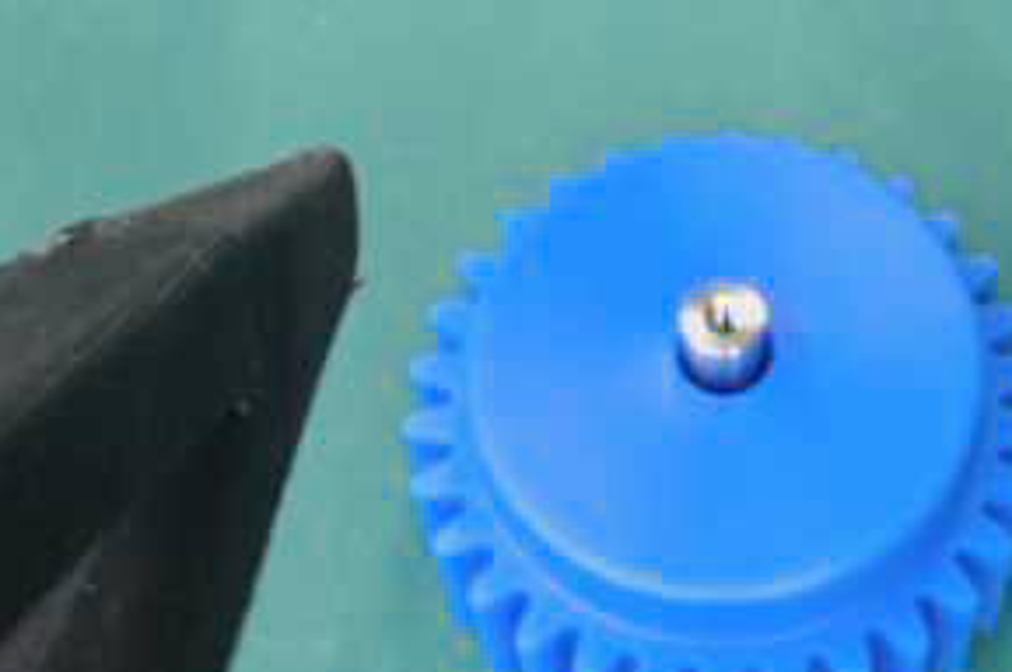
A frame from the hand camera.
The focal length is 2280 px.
From where this photo was taken, how far away is the hub at 723,334, in centimetres? Digits only. -> 29.0
Is the hub at 723,334's width bigger than 2.5 centimeters? -> No.
Straight-line distance, the hub at 723,334 to the gear at 723,456, in centimetres? Digits only. -> 1.6
